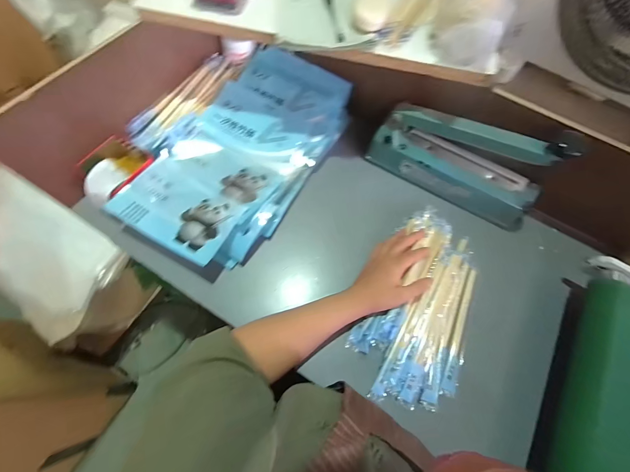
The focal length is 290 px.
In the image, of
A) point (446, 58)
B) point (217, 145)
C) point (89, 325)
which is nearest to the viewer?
point (446, 58)

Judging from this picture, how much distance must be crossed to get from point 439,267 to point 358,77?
408mm

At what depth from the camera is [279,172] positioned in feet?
1.748

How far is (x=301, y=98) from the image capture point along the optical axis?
56.8 centimetres

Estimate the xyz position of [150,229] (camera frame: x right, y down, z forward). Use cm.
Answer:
(-26.0, -1.1, 45.8)

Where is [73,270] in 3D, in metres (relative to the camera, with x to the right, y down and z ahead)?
(-0.560, 0.081, 0.670)

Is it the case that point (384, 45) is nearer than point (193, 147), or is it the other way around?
point (384, 45)

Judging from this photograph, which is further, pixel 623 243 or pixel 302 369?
pixel 623 243

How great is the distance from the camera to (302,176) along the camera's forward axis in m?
0.554

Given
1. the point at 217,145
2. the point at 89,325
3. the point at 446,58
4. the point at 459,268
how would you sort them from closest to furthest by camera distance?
the point at 446,58 < the point at 459,268 < the point at 217,145 < the point at 89,325

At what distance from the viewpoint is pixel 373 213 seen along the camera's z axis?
0.679 metres

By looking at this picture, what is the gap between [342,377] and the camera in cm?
44.0

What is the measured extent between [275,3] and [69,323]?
0.817 meters

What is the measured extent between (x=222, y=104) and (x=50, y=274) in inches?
22.04

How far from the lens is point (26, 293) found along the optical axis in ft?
2.237

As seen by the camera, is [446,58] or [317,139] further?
[317,139]

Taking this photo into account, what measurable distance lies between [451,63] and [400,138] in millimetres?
140

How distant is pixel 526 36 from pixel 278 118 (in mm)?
423

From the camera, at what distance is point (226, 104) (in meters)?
0.573

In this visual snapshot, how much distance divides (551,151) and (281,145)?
0.431 metres

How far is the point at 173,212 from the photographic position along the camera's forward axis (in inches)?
18.79

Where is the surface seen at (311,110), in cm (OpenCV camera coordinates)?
(-0.7, -24.3, 56.0)

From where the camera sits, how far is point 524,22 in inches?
17.51
